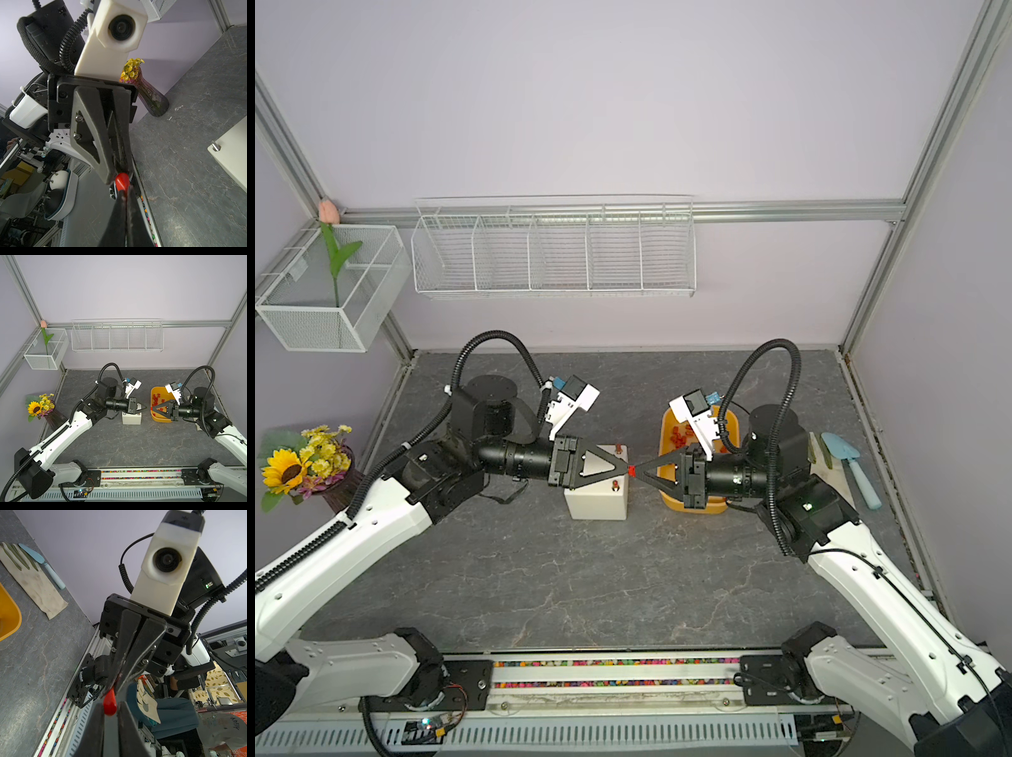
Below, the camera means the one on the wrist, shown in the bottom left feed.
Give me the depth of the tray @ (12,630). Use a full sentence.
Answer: Relative to the camera, the tray @ (12,630) sits at a depth of 28.5 cm.
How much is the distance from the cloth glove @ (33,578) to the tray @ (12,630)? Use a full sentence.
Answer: The direct distance between the cloth glove @ (33,578) and the tray @ (12,630) works out to 23.9 cm.
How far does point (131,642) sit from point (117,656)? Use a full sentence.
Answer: Taking depth into account, point (117,656) and point (131,642) are 2.0 cm apart.
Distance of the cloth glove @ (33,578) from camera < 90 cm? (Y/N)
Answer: Y
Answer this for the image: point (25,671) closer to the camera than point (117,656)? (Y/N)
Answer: N
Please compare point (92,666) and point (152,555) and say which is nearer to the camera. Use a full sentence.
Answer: Measured from the camera, the closer of point (92,666) and point (152,555) is point (152,555).
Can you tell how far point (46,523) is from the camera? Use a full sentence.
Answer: Seen from the camera, point (46,523) lies at a depth of 51.4 cm.
